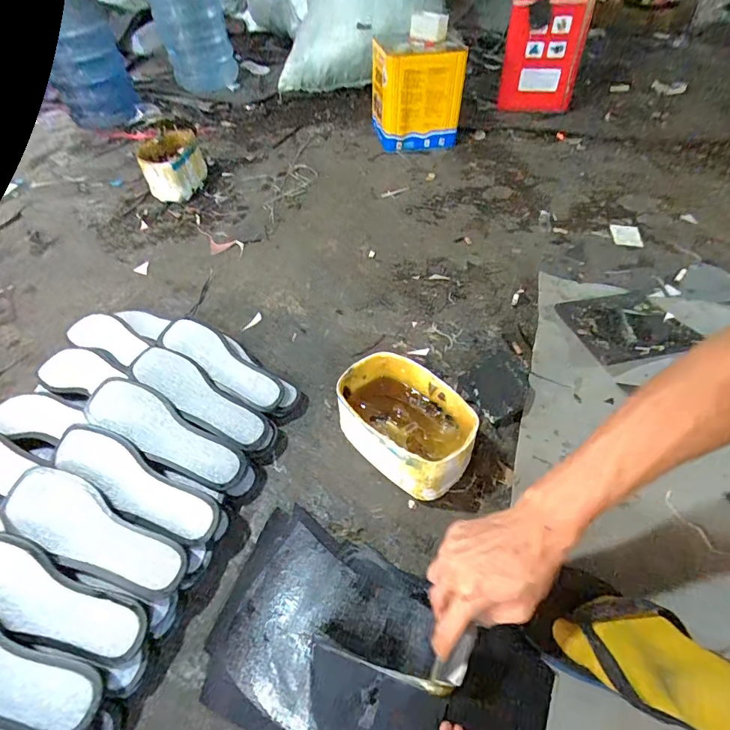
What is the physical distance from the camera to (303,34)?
5.336 ft

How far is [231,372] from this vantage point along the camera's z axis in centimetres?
67.1

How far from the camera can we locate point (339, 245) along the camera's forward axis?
100.3cm

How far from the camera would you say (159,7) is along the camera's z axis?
151.6 centimetres

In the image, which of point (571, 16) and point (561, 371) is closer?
point (561, 371)

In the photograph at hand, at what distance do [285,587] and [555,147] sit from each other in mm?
1408

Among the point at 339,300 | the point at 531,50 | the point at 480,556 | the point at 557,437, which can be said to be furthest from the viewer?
the point at 531,50

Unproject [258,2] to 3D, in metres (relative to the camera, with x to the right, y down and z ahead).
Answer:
(-0.496, -1.684, 1.955)

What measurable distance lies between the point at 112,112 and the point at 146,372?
140.2 centimetres

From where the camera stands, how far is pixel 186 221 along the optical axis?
44.27 inches

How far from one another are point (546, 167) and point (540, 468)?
3.505ft

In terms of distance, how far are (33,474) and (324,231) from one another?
0.778m

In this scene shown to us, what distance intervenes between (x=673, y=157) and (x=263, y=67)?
5.551 feet

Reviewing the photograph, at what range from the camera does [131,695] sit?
453 mm

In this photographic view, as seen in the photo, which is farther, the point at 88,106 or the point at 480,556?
the point at 88,106

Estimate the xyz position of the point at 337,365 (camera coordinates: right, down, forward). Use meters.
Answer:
(-0.049, 0.001, 0.759)

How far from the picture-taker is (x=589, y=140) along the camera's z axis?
1289 millimetres

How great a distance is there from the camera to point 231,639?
47.5 centimetres

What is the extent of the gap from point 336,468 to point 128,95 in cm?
159.8

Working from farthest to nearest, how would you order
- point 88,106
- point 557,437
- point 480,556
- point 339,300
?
point 88,106, point 339,300, point 557,437, point 480,556

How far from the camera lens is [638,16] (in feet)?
5.839

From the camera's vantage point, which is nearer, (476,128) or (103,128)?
(476,128)

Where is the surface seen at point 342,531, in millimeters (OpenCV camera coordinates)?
(-30, 225, 570)
